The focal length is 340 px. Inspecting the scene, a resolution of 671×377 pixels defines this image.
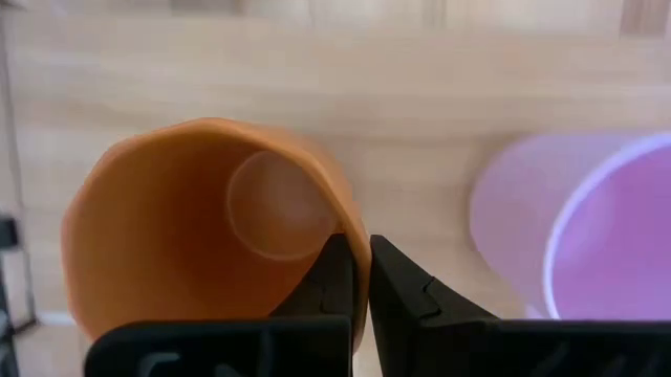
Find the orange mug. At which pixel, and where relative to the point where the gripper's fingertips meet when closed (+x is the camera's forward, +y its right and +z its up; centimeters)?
(199, 226), offset (3.8, -6.8, 0.3)

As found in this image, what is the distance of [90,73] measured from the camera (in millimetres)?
195

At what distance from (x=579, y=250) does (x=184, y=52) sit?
252 mm

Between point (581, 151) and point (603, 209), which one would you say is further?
point (603, 209)

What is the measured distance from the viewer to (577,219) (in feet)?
0.631

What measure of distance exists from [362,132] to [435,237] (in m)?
0.077

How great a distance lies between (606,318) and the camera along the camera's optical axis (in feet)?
0.499

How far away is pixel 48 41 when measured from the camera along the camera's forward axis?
0.193m

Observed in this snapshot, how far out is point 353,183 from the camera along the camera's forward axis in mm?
201

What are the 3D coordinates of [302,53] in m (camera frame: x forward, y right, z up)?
(0.189, -0.017, 0.077)

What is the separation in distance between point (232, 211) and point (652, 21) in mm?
285

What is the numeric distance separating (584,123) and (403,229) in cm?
11.9

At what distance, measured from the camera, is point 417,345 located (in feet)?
0.204

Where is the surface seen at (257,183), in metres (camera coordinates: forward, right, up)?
(0.161, -0.036, 0.004)

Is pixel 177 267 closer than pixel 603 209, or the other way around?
pixel 177 267

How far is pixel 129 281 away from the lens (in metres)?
0.112

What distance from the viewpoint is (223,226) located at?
0.160 m

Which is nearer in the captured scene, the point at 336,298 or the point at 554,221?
the point at 336,298
